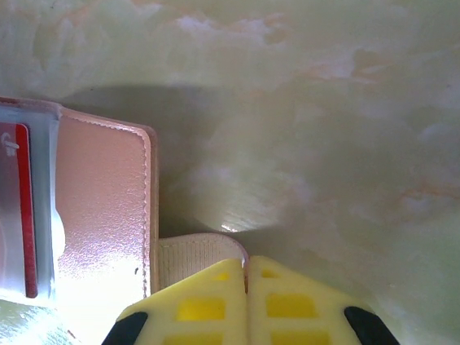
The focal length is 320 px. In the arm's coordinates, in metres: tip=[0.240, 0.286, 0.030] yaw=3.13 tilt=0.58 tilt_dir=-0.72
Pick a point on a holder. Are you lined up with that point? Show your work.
Holder: pixel (107, 199)
Where the gripper would land: (267, 252)
Error right in the image ≈ -0.054 m
Error up in the image ≈ 0.018 m
Image right, in the arm's axes = (cos(yaw), sin(yaw)) = (cos(3.13), sin(3.13)) = (-1.000, 0.012)
Image up, in the arm's axes = (-sin(yaw), cos(yaw)) = (-0.012, -1.000)
Move = error right × image right + error up × image up = -0.054 × (-1.000, 0.012) + 0.018 × (-0.012, -1.000) = (0.054, -0.019) m
Target = tip + move = (0.240, 0.286) + (0.054, -0.019) = (0.294, 0.267) m
Length of the move = √(0.054² + (-0.019)²) = 0.057 m
Lined up (within 0.02 m)? 0.057 ≥ 0.02, so no
